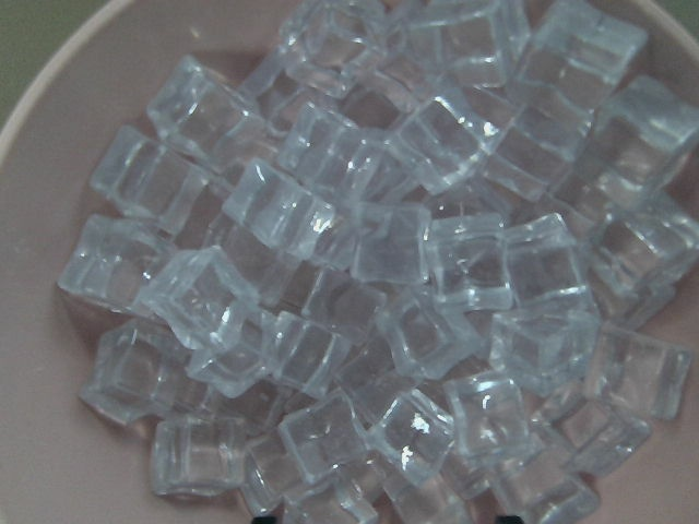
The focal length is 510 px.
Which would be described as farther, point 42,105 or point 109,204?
point 109,204

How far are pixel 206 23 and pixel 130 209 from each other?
2.22 inches

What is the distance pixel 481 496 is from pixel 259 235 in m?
0.110

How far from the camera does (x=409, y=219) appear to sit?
15.7 centimetres

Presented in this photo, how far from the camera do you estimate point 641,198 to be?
137 mm

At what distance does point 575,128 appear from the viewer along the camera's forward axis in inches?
5.40

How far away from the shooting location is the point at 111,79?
13.1 centimetres

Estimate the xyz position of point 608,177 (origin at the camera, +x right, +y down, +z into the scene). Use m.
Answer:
(0.071, -0.024, 0.140)

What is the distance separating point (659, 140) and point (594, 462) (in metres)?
0.097

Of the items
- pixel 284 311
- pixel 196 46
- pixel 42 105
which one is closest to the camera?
pixel 42 105

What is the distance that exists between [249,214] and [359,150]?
0.039 metres

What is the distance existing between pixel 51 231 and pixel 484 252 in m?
0.123

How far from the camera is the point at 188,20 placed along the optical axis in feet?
0.432

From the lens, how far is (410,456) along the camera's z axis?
160 millimetres

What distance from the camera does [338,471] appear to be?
164 mm

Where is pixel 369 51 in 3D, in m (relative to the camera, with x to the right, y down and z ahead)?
(0.006, -0.061, 0.145)

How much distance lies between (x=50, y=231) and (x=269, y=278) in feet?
0.203

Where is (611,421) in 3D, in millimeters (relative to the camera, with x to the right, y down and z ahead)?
(78, 47, 152)

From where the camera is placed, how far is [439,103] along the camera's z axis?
148 mm

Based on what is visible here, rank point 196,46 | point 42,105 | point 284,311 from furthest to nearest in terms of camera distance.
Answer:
point 284,311 > point 196,46 > point 42,105

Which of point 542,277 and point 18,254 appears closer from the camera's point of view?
point 18,254

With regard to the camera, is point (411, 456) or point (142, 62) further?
point (411, 456)

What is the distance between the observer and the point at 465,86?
14.4cm
